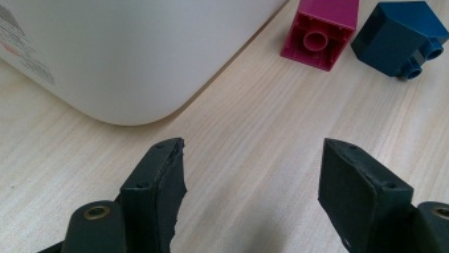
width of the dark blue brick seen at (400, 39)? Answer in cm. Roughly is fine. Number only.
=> 4
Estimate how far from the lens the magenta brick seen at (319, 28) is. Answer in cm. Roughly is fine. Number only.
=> 15
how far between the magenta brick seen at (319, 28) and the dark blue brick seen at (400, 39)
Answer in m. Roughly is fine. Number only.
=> 0.05
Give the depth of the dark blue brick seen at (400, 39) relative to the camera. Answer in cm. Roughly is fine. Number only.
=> 16
